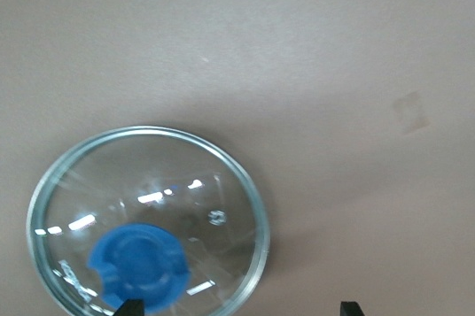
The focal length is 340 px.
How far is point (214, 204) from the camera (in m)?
0.261
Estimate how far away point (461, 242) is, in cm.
30.0
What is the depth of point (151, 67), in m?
0.234
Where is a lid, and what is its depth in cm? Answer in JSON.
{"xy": [147, 214], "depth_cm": 25.6}
